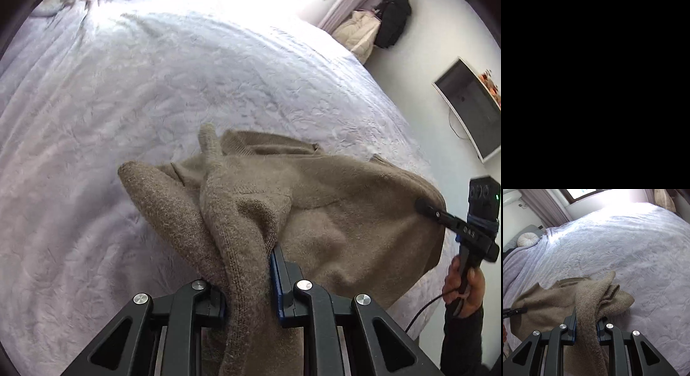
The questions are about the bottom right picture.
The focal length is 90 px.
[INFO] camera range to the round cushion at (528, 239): 84.6 cm
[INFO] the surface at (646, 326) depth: 14.1 cm
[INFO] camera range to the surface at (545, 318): 18.3 cm
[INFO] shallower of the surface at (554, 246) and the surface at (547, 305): The surface at (547, 305)
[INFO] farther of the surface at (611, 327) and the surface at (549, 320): The surface at (549, 320)
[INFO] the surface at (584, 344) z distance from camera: 7.0 cm
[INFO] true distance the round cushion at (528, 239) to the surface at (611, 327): 139.5 cm
